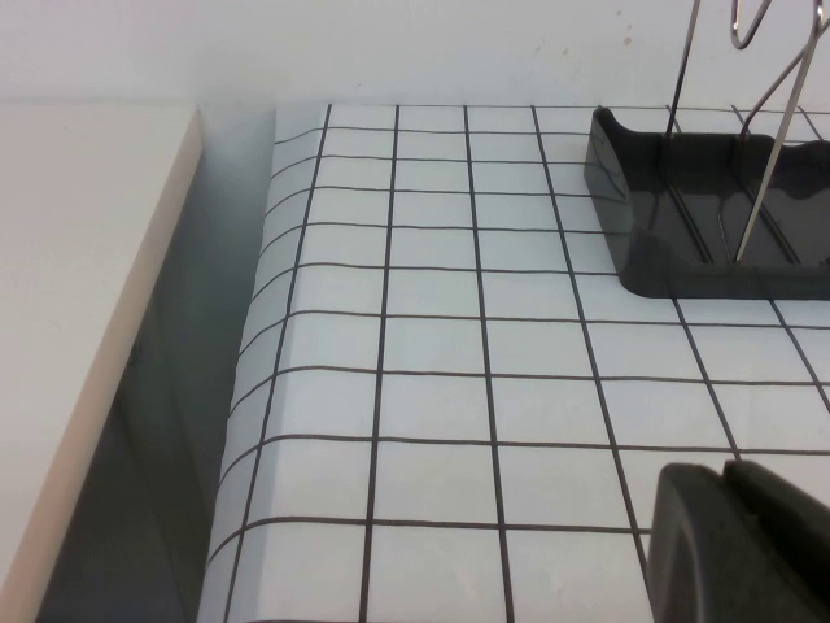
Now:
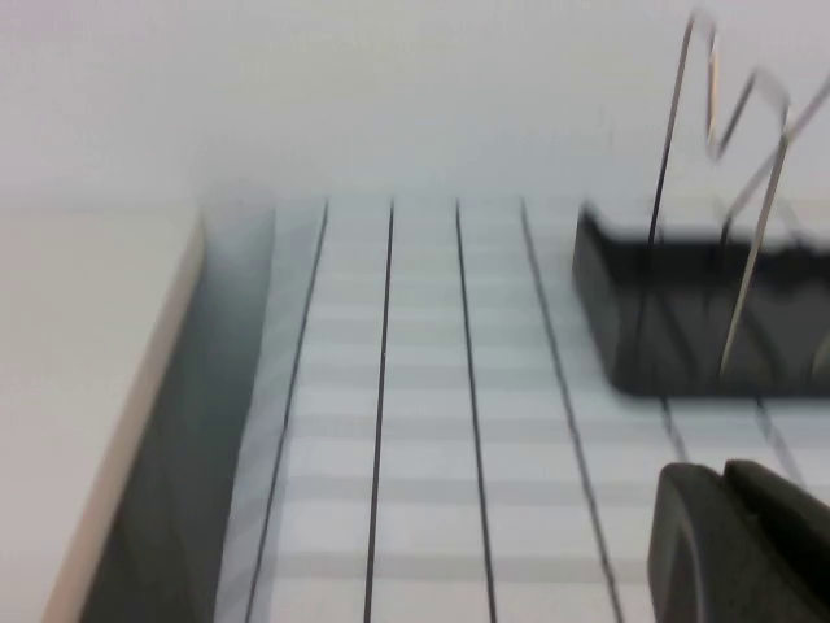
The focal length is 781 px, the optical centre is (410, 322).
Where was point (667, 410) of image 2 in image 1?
[678, 309]
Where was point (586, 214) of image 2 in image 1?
[602, 112]
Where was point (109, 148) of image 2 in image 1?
[102, 42]
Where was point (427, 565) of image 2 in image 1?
[432, 453]
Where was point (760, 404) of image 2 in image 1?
[774, 305]
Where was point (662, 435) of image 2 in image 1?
[673, 331]
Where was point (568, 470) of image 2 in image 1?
[576, 364]
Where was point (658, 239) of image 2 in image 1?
[676, 132]
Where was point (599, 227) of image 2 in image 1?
[615, 121]
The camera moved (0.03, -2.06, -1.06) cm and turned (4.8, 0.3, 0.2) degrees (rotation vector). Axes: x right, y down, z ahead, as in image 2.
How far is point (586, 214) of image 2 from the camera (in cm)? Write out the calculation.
In image 1: (602, 112)
Lens distortion: small
Without the rotation = (602, 112) rotated by (-4.8, -0.3, -0.2) degrees = (594, 180)
Disparity in y = 180 - 214 = -34 px
Pixels from centre = 180 - 322 = -142 px
Depth = (focal length * move down - pixels from centre * move ahead) / disparity = (781 * (-2.06) - (-142) * (-1.06)) / (-34) = (-1608.86 - 150.52) / (-34) = -1759.38 / (-34) = 51.7 cm
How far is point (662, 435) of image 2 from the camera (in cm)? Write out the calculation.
In image 1: (673, 331)
Lens distortion: small
Without the rotation = (673, 331) rotated by (-4.8, -0.3, -0.2) degrees = (670, 396)
Disparity in y = 396 - 435 = -39 px
Pixels from centre = 396 - 322 = 74 px
Depth = (focal length * move down - pixels from centre * move ahead) / disparity = (781 * (-2.06) - 74 * (-1.06)) / (-39) = (-1608.86 - (-78.44)) / (-39) = -1530.42 / (-39) = 39.2 cm
